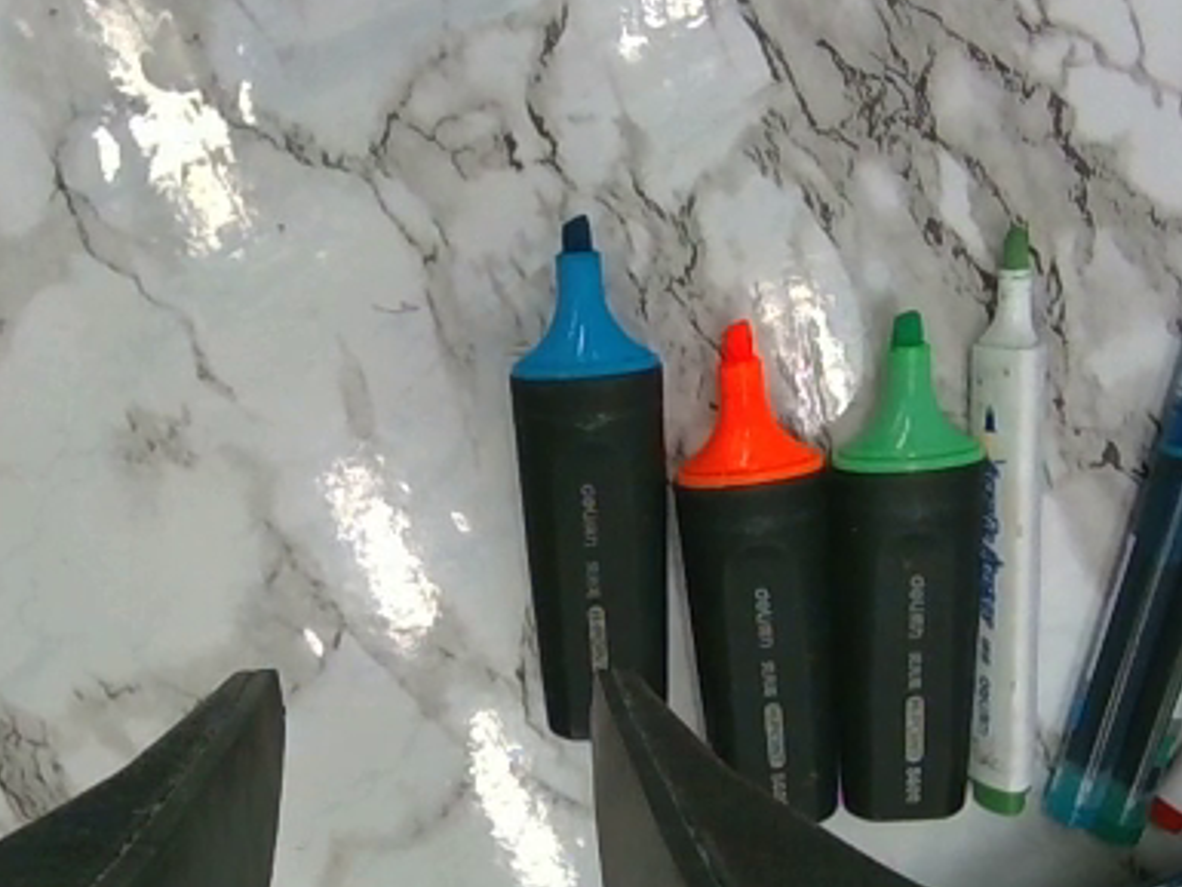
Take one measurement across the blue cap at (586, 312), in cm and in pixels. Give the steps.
True size ≈ 2.7 cm
Edge pixels: (586, 222), (586, 375)
Size in the image = 375 - 222 = 153 px
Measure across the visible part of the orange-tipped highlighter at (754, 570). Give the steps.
True size ≈ 2.4 cm
Edge pixels: (685, 573), (820, 569)
Size in the image = √((820 - 685)² + (573 - 569)²) = 135 px
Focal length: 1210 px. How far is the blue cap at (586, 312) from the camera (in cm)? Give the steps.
Depth = focal length × true size / size in the image = 1210 × 2.7 / 153 = 21.4 cm
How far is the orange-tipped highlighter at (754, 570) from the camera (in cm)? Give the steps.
Depth = focal length × true size / size in the image = 1210 × 2.4 / 135 = 21.5 cm
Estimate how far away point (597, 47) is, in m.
0.211
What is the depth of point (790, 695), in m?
0.228
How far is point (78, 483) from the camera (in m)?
0.244
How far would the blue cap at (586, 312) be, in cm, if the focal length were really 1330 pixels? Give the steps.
Depth = focal length × true size / size in the image = 1330 × 2.7 / 153 = 23.5 cm
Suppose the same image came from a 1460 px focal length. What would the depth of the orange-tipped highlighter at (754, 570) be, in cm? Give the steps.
Depth = focal length × true size / size in the image = 1460 × 2.4 / 135 = 26.0 cm
